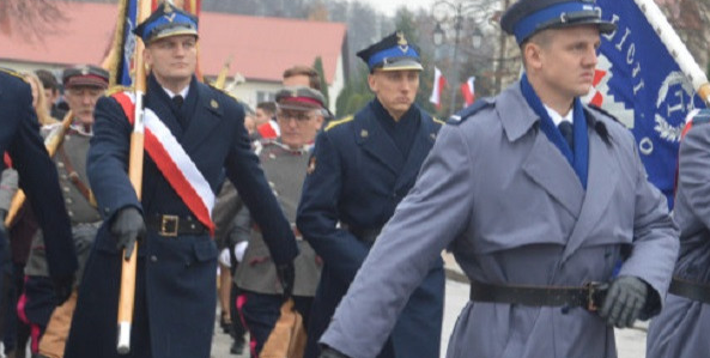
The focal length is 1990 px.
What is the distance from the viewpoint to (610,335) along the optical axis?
18.3ft

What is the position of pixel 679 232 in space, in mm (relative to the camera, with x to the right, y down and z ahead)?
(1011, 168, 6161)

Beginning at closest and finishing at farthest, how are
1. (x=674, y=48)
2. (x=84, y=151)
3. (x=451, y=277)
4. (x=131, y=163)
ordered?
(x=674, y=48) → (x=131, y=163) → (x=84, y=151) → (x=451, y=277)

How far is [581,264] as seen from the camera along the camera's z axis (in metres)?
5.49

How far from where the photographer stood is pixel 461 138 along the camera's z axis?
552 cm

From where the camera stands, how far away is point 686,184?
6.24 meters

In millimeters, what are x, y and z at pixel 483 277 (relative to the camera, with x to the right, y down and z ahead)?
(356, 273, 5528)

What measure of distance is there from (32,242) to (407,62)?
430 centimetres

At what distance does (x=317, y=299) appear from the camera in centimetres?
836

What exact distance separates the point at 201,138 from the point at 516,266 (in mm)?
2799

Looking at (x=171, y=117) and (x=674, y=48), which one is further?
(x=171, y=117)

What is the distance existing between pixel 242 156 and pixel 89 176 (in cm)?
79

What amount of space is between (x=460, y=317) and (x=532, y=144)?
1.80ft

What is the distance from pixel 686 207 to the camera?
6.32 m

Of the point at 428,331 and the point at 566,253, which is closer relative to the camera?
the point at 566,253

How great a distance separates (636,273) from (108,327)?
3011 millimetres

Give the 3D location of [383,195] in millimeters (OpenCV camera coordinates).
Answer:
(121, 70, 8383)

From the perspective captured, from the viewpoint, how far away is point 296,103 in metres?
12.5

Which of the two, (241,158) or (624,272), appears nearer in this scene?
(624,272)

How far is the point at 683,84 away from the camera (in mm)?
7393

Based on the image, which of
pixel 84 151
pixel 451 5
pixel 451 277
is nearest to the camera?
pixel 84 151

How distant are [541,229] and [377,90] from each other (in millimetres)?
3306

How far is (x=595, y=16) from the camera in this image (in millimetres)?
5533
